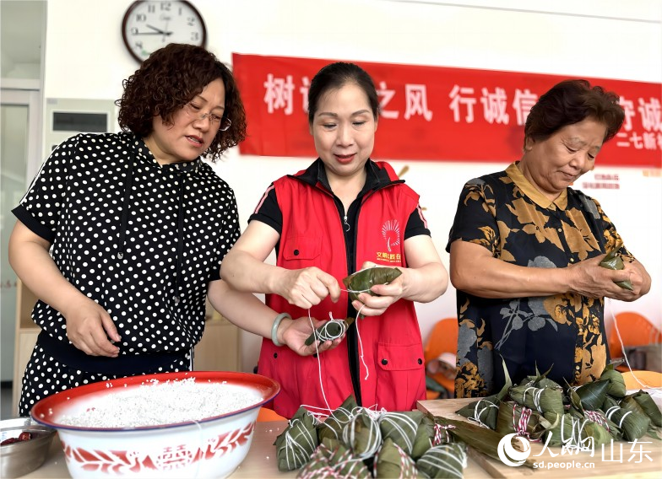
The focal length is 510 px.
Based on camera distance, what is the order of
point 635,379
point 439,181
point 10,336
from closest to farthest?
point 635,379, point 439,181, point 10,336

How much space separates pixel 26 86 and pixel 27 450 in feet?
13.0

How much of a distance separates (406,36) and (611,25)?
5.39 feet

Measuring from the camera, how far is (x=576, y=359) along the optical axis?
1540 mm

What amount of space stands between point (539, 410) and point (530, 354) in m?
0.38

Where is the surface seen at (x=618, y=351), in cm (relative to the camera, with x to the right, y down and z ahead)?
(196, 76, 350)

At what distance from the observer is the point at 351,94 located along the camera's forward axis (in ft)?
4.46

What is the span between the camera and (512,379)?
154cm

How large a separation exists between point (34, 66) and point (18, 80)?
197mm

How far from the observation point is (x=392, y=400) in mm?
1414

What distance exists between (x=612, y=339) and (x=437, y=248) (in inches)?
54.0

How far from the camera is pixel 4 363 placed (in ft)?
15.3

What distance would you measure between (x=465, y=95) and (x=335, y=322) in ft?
9.09

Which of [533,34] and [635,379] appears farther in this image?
[533,34]

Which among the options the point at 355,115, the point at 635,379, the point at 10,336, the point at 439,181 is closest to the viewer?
the point at 355,115

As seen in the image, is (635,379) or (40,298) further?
(635,379)

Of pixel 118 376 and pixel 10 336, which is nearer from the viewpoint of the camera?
pixel 118 376

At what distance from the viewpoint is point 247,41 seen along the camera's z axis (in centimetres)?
329

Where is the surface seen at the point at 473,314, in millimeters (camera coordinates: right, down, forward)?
(456, 239, 1640)

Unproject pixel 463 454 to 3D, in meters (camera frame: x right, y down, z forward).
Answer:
(0.26, 0.42, 1.00)

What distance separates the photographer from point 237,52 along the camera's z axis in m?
3.28

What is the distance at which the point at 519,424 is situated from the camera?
1171 mm

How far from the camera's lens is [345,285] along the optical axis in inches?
48.5
